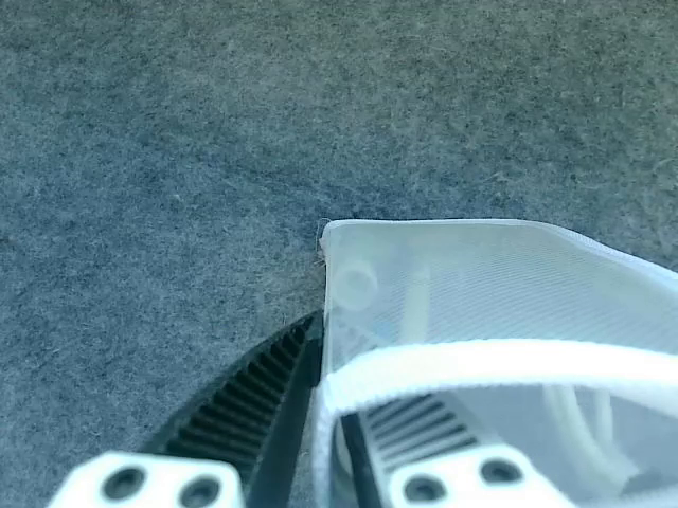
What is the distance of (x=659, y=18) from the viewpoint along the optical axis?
0.31 metres

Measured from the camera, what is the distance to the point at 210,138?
0.29 meters

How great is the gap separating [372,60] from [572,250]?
16.6cm

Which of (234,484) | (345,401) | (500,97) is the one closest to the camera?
(234,484)

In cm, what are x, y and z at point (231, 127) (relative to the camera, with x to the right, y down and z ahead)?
(-6.7, -8.0, 29.2)

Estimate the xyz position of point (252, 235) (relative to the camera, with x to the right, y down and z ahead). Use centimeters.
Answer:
(-5.2, -1.3, 27.8)

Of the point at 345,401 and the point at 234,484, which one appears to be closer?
the point at 234,484

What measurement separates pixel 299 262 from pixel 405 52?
0.15 m

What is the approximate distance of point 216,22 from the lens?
0.31m

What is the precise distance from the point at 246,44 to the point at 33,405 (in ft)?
0.80

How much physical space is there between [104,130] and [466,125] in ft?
0.72

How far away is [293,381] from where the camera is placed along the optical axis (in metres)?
0.11

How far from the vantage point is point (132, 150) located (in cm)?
28.8

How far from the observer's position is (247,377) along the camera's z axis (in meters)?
0.11

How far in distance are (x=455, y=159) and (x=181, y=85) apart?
0.573 ft

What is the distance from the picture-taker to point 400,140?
0.954 ft

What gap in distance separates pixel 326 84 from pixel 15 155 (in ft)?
0.63

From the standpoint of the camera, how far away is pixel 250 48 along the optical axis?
0.30m

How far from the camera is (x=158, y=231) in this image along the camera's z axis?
277 millimetres

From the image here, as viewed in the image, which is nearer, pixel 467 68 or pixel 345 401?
pixel 345 401

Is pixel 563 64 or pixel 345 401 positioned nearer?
pixel 345 401

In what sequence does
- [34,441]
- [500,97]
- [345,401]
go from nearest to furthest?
[345,401], [34,441], [500,97]

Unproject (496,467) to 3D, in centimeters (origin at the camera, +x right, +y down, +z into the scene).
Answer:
(2.5, 3.4, 7.8)
